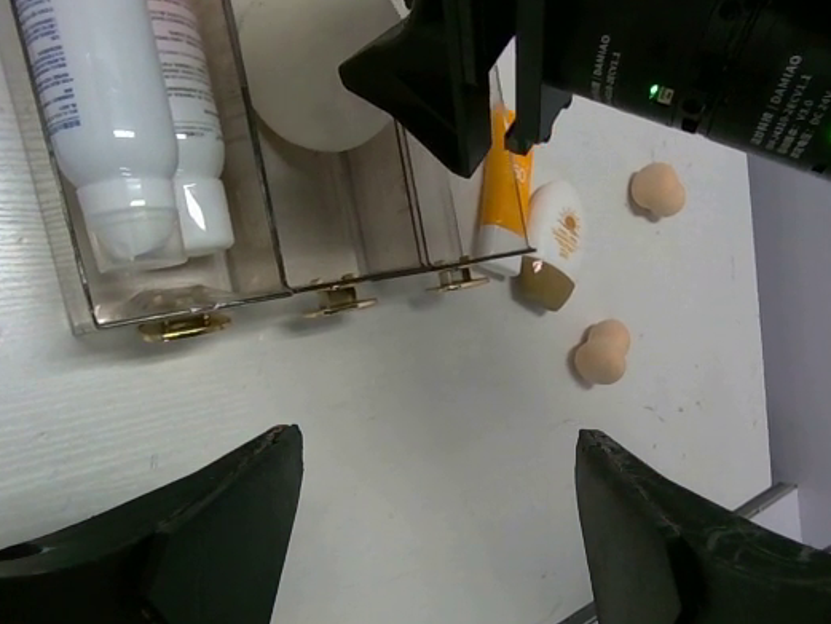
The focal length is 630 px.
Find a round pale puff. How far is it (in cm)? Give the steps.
Position in the image: (656, 189)
Edges: (646, 168), (669, 215)
Apparent size = sqrt((669 - 646)^2 + (215 - 168)^2) = 52 px
Real size: about 4.7 cm
Distance = focal length * real size / apparent size = 630 * 4.7 / 52 = 56.9 cm
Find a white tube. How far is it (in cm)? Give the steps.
Position in the image: (90, 42)
Edges: (48, 133), (168, 106)
Apparent size = sqrt((168 - 48)^2 + (133 - 106)^2) = 123 px
Real size: about 4.2 cm
Distance = focal length * real size / apparent size = 630 * 4.2 / 123 = 21.5 cm
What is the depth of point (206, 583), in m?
0.096
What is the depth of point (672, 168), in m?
0.531
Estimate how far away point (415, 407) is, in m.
0.402
